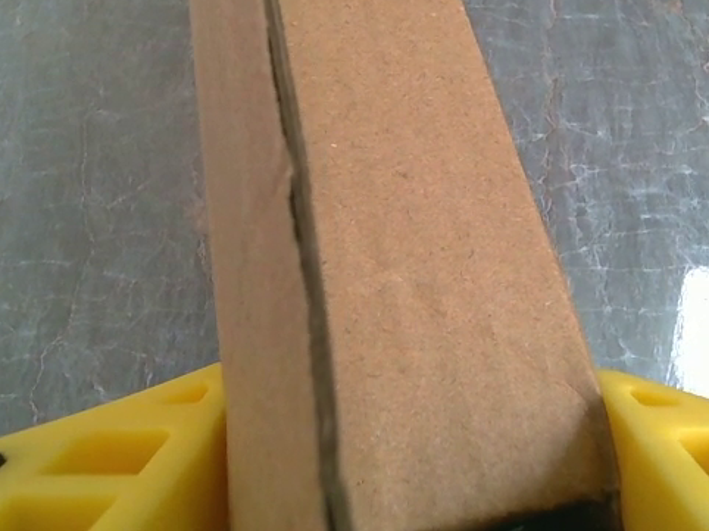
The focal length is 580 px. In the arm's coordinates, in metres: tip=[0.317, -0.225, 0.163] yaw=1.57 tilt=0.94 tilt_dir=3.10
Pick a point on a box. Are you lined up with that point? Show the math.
Box: pixel (387, 196)
Where the gripper would land if it went straight down: (418, 396)
Gap right in the picture ≈ -0.006 m
Gap up in the picture ≈ 0.023 m
Picture right, in the arm's axes = (cos(yaw), sin(yaw)) = (cos(1.57), sin(1.57)) = (0.001, 1.000)
Picture up, in the arm's axes = (-sin(yaw), cos(yaw)) = (-1.000, 0.001)
Move = gap right × picture right + gap up × picture up = -0.006 × (0.001, 1.000) + 0.023 × (-1.000, 0.001) = (-0.023, -0.006) m
New position = tip + move = (0.317, -0.225) + (-0.023, -0.006) = (0.294, -0.231) m
Length of the move = √((-0.023)² + (-0.006)²) = 0.024 m
Lined up (within 0.02 m)? 0.024 ≥ 0.02, so no
